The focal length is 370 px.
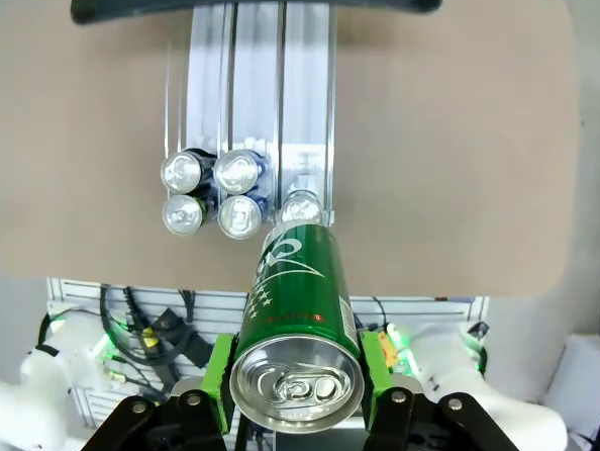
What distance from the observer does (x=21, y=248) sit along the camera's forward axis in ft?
1.94

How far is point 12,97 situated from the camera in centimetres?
53.2

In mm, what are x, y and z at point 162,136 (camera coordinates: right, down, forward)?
(-219, -143, 548)

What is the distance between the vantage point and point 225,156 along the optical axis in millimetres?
417

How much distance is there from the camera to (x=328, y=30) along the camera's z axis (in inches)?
20.02

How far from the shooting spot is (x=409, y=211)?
1.857ft

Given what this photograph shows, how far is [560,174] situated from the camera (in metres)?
0.55

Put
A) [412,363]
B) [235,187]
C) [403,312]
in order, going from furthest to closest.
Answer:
[403,312] > [412,363] > [235,187]

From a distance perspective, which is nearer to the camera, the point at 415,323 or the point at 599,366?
the point at 415,323

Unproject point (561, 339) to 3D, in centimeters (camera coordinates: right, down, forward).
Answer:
(142.6, 60.9, 158.2)

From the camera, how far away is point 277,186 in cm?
55.5

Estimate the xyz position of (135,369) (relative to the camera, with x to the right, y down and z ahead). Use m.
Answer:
(-0.385, 0.333, 0.756)

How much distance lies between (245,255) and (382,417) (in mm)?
509

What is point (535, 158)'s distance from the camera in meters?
0.55

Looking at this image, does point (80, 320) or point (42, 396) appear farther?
point (80, 320)

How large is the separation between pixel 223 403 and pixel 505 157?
1.974 ft

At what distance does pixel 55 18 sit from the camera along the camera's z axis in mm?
502

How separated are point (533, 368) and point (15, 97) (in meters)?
2.36

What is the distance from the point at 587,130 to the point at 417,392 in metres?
1.95

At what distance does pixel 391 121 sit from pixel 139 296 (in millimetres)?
628

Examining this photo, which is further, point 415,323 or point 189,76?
point 415,323

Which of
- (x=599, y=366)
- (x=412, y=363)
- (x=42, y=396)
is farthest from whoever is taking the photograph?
(x=599, y=366)

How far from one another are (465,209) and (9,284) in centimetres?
222.2
